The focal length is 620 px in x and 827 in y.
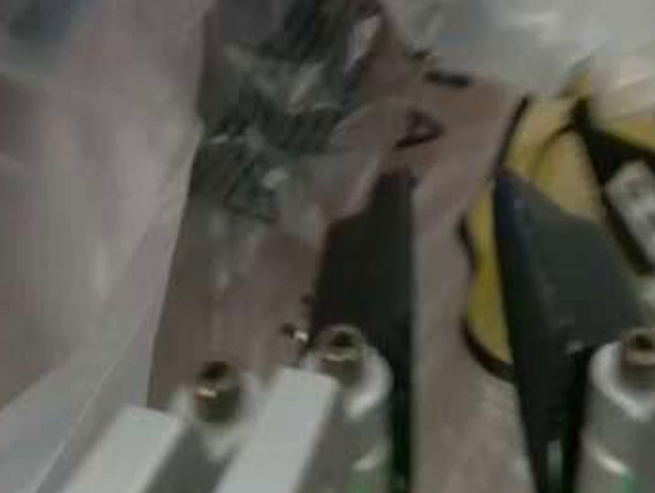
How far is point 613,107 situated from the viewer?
0.556 feet

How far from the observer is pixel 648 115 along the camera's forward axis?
0.548ft

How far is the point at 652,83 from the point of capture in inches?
6.46

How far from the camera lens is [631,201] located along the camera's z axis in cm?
16.8

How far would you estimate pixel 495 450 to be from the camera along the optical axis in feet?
1.598

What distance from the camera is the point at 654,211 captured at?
0.162m

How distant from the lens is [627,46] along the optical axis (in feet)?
0.539

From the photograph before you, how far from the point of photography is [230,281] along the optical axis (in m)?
0.543
